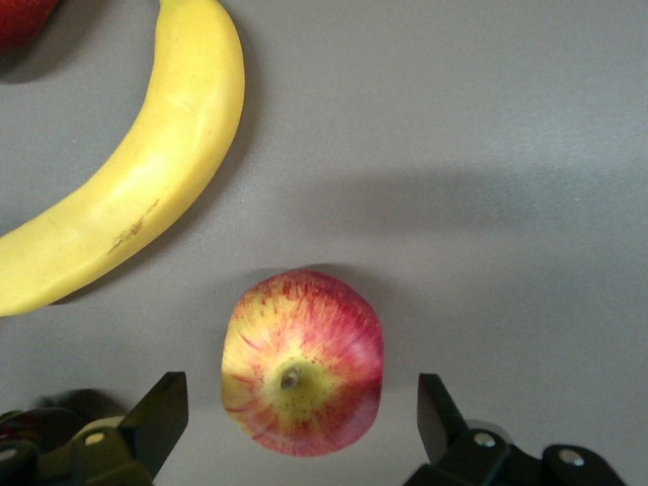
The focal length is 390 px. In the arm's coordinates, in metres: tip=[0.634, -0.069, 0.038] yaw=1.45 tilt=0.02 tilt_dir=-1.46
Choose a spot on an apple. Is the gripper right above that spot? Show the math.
Apple: pixel (302, 361)
Spot straight below the gripper: (302, 395)
Gap right in the picture ≈ 0.002 m
Gap up in the picture ≈ 0.022 m
Picture right, in the arm's axes = (cos(yaw), sin(yaw)) = (cos(1.45), sin(1.45)) = (0.121, 0.993)
Picture up, in the arm's axes = (-sin(yaw), cos(yaw)) = (-0.993, 0.121)
Move = gap right * picture right + gap up * picture up = 0.002 * (0.121, 0.993) + 0.022 * (-0.993, 0.121) = (-0.022, 0.005) m
New position = tip + move = (0.634, -0.069) + (-0.022, 0.005) = (0.612, -0.064) m
Distance to move = sqrt((-0.022)^2 + 0.005^2) = 0.023 m
Lined up (within 0.02 m)? 0.023 >= 0.02, so no
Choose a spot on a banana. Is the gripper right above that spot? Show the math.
Banana: pixel (132, 172)
Spot straight below the gripper: (302, 395)
Gap right in the picture ≈ -0.067 m
Gap up in the picture ≈ 0.095 m
Picture right, in the arm's axes = (cos(yaw), sin(yaw)) = (cos(1.45), sin(1.45)) = (0.121, 0.993)
Picture up, in the arm's axes = (-sin(yaw), cos(yaw)) = (-0.993, 0.121)
Move = gap right * picture right + gap up * picture up = -0.067 * (0.121, 0.993) + 0.095 * (-0.993, 0.121) = (-0.102, -0.055) m
New position = tip + move = (0.634, -0.069) + (-0.102, -0.055) = (0.532, -0.124) m
Distance to move = sqrt((-0.102)^2 + (-0.055)^2) = 0.116 m
Lined up (within 0.02 m)? 0.116 >= 0.02, so no
